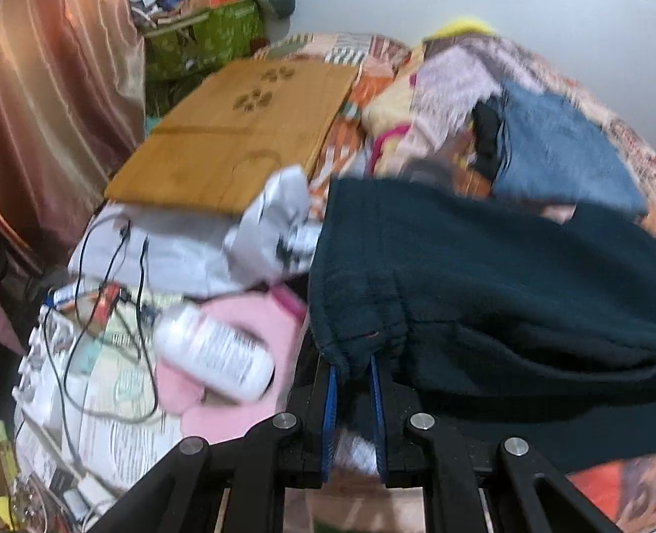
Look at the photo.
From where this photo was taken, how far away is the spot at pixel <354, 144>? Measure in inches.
19.3 in

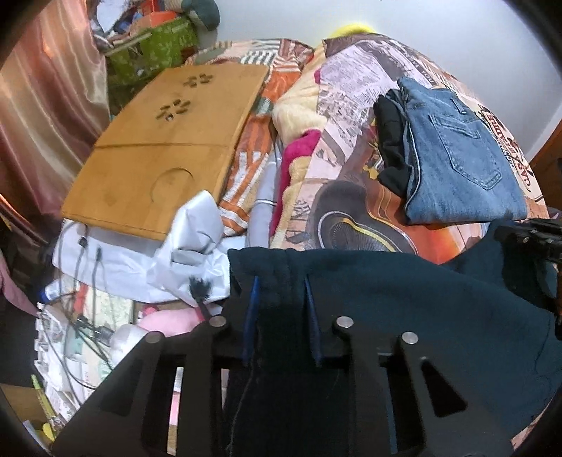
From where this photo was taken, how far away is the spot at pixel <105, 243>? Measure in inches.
12.2 in

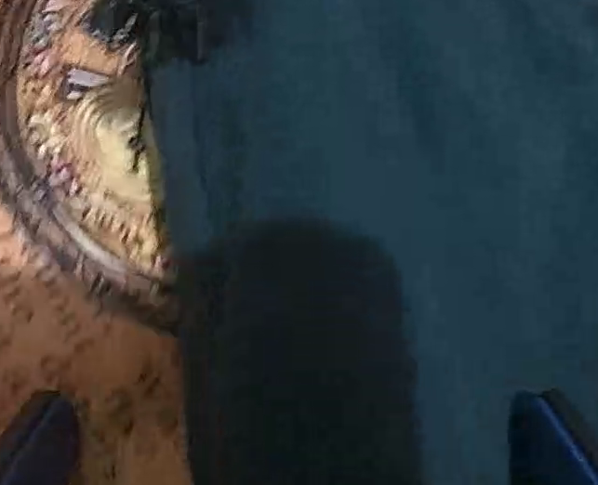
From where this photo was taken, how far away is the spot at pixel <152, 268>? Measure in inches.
5.2 in

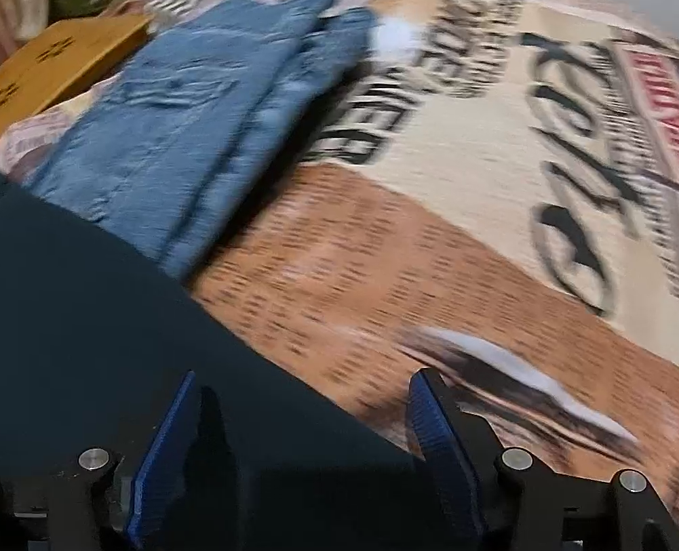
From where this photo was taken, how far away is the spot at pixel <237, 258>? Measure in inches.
7.4 in

